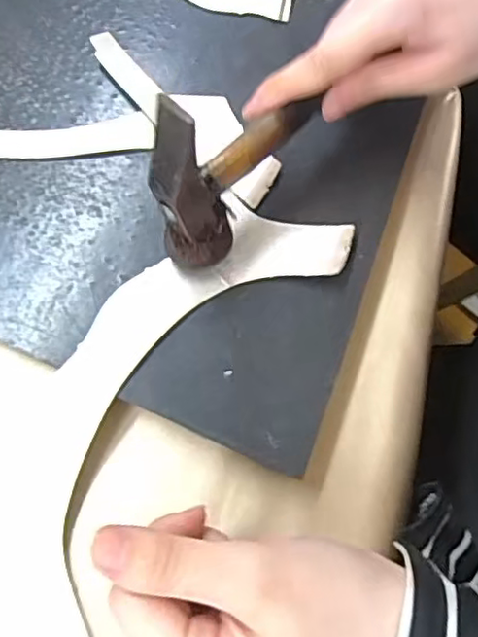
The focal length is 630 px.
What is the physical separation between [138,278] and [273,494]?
11.6 cm

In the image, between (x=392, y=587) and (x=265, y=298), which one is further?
(x=265, y=298)

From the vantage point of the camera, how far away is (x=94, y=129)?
0.325 m

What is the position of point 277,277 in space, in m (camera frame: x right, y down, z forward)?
(0.018, -0.021, 0.303)

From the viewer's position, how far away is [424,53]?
0.875 ft

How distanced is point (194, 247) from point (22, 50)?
0.170 meters

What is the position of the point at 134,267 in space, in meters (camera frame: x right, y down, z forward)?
(-0.051, -0.026, 0.304)

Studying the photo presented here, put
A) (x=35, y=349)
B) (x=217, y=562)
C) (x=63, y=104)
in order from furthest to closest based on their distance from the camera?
(x=63, y=104), (x=35, y=349), (x=217, y=562)

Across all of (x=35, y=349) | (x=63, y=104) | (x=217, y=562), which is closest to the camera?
(x=217, y=562)

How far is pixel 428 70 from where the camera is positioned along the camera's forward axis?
0.891ft

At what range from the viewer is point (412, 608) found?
0.806ft

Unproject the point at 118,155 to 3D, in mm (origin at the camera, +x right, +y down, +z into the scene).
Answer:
(-64, -87, 322)

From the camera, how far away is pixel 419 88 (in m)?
0.281

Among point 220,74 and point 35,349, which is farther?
point 220,74

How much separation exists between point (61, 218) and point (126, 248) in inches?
1.46

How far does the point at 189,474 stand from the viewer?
0.304 m

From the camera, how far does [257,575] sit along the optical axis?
0.229 metres

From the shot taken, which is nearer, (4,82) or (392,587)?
(392,587)

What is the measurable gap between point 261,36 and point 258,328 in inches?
6.96

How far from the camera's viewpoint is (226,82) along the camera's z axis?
33.8 centimetres

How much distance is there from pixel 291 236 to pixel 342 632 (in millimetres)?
163

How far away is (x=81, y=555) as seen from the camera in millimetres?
293

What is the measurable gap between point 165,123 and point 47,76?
0.475 feet
